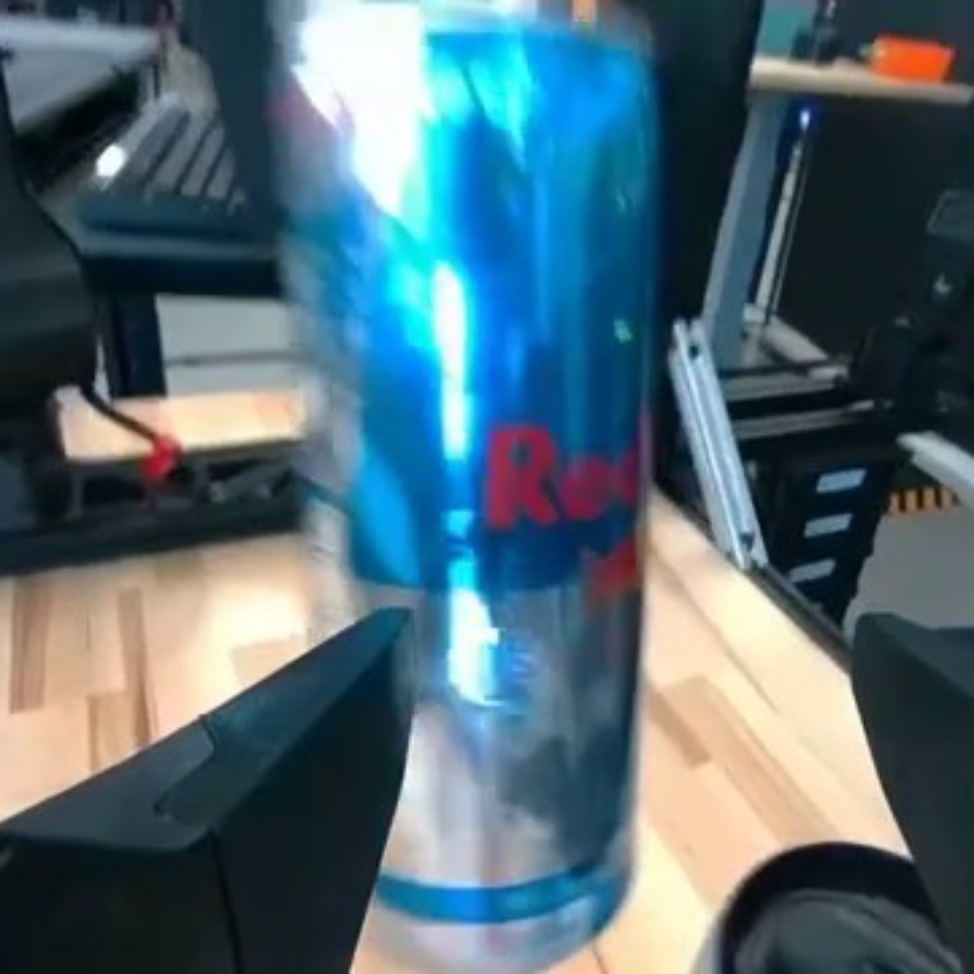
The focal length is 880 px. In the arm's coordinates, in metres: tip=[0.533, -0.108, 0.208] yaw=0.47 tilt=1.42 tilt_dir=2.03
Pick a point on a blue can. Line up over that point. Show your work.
Blue can: pixel (485, 512)
Where the gripper would land: (582, 953)
Error right in the image ≈ -0.020 m
Error up in the image ≈ 0.011 m
Image right, in the arm's axes = (cos(yaw), sin(yaw)) = (cos(0.47), sin(0.47)) = (0.892, 0.453)
Image up, in the arm's axes = (-sin(yaw), cos(yaw)) = (-0.453, 0.892)
Move = error right · image right + error up · image up = -0.020 · (0.892, 0.453) + 0.011 · (-0.453, 0.892) = (-0.023, 0.001) m
New position = tip + move = (0.533, -0.108) + (-0.023, 0.001) = (0.510, -0.107) m
Length of the move = √((-0.023)² + 0.001²) = 0.023 m
Lined up before moving (within 0.02 m)? 0.023 ≥ 0.02, so no
